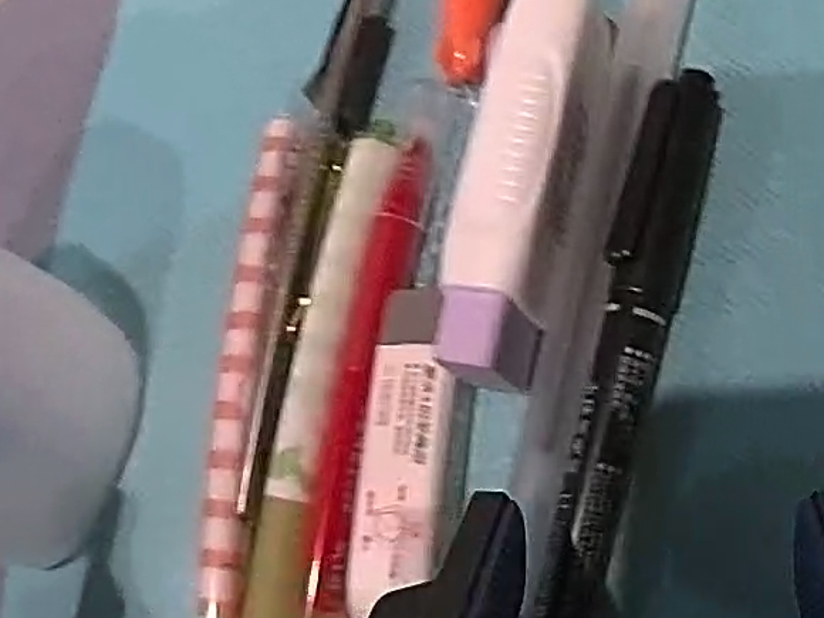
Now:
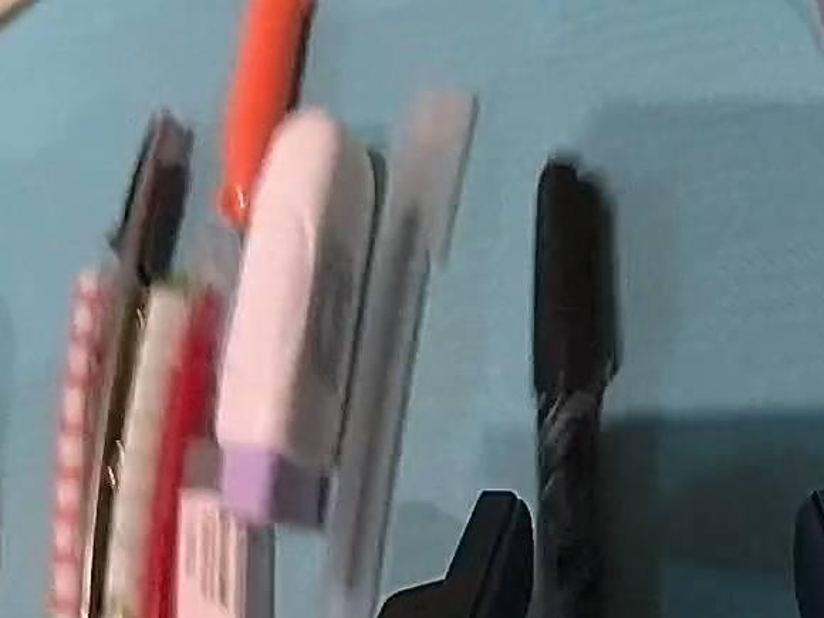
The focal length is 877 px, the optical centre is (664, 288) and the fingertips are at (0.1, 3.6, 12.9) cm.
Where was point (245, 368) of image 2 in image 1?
[473, 214]
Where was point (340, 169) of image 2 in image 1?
[587, 25]
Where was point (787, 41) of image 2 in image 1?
out of view
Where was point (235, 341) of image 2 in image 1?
[460, 188]
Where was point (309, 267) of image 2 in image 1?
[554, 116]
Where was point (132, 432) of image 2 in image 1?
[322, 283]
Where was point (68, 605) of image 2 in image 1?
[228, 462]
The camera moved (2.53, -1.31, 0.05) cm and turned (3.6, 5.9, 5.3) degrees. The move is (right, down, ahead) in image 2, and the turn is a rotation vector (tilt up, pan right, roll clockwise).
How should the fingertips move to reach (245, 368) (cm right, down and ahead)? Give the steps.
In image 1: (473, 214)
Lens distortion: too large to triangulate
Depth by eye ≈ 13.6 cm
Right of the camera ≈ -7.1 cm
Down from the camera ≈ 1.4 cm
From the fingertips = (right, down, depth) − fingertips = (-7.1, 1.4, 13.6) − (0.1, 3.6, 12.9) = (-7.2, -2.2, 0.7) cm
Between the fingers? no
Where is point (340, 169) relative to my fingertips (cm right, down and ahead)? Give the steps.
In image 1: (587, 25)
Lens distortion: too large to triangulate
Depth by eye ≈ 15.3 cm
Right of the camera ≈ -6.0 cm
Down from the camera ≈ -2.2 cm
From the fingertips = (right, down, depth) − fingertips = (-6.0, -2.2, 15.3) − (0.1, 3.6, 12.9) = (-6.1, -5.8, 2.4) cm
Between the fingers? no
